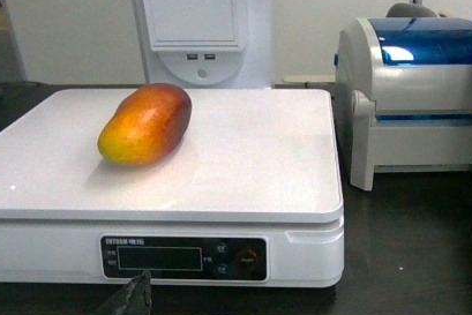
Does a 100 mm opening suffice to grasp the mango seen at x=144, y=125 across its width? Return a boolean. true
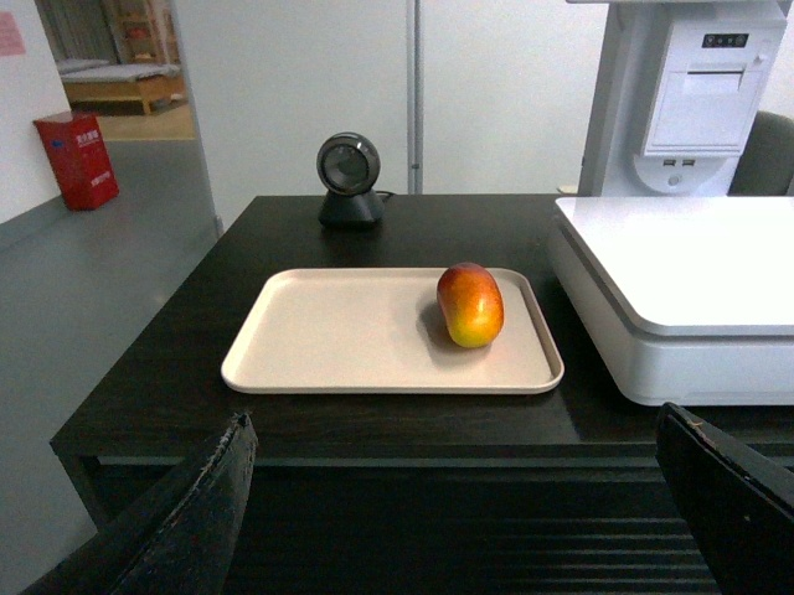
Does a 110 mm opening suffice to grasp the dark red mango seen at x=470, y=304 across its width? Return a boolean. true
